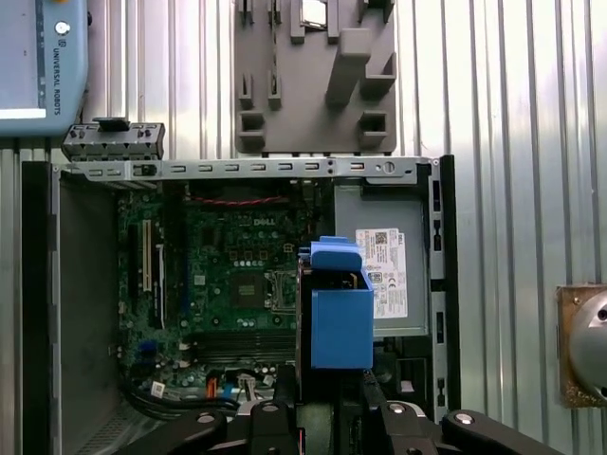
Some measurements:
For the motherboard at pixel column 237, row 284 versus the surface at column 135, row 124, closer to the camera is the surface at column 135, row 124.
Of the surface at column 396, row 406 and the surface at column 526, row 316, nearest the camera position is the surface at column 396, row 406.
Between the surface at column 509, row 119 and the surface at column 300, row 388, the lens is nearest to the surface at column 300, row 388.
From the viewpoint of this photo, the surface at column 448, row 329 is 31.5 centimeters away.
